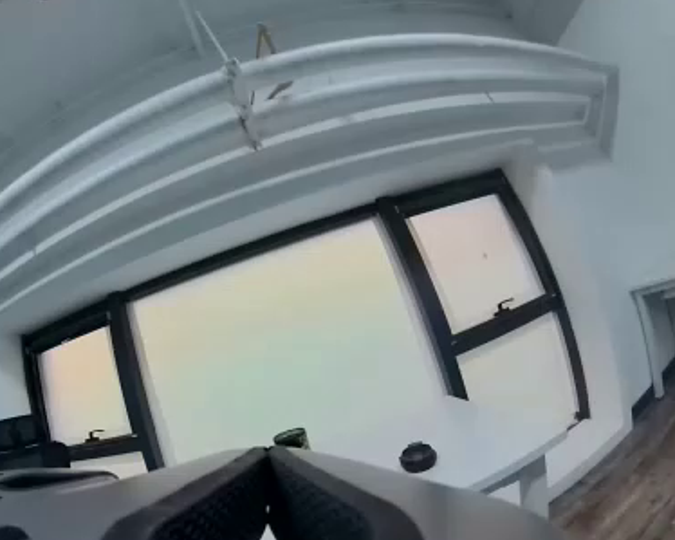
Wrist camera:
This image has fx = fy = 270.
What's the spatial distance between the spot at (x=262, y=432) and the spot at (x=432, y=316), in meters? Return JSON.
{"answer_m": 1.14}
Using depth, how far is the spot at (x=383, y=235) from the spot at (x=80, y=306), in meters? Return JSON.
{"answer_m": 2.06}
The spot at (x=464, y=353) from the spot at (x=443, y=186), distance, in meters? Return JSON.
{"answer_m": 1.04}
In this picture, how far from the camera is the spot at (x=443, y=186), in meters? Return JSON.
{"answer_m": 1.83}
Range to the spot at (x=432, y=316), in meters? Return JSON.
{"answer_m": 1.51}
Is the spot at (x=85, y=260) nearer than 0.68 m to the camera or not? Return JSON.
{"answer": false}
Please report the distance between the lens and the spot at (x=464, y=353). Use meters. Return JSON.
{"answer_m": 1.54}
